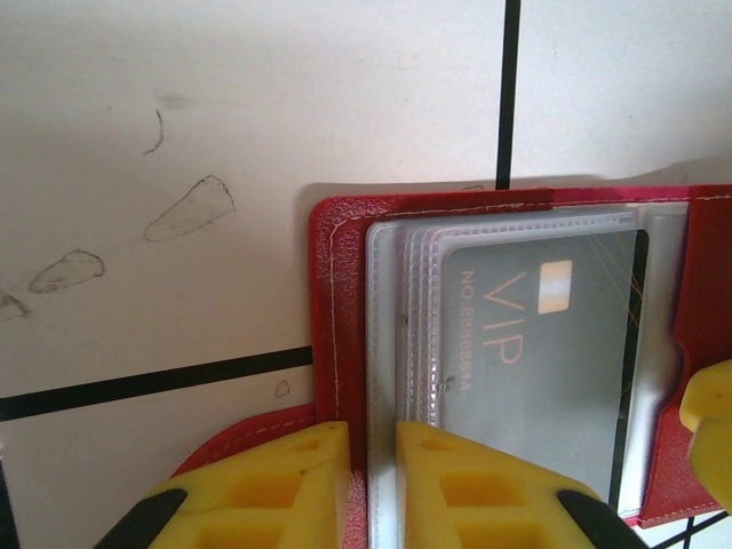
Query: What's the depth to point (23, 445)? Tell me briefly.
Result: Close to 0.073 m.
Query: Any idea how far point (602, 100) is from the card holder seen at (333, 297)? Tell me briefly.
Result: Estimated: 0.081 m.
Query: Depth of the card holder seen at (333, 297) from the viewer? Tell me briefly.
Result: That's 0.085 m.
Query: Guess how far point (77, 148) is from the lens. Tell me briefly.
Result: Estimated at 0.067 m.
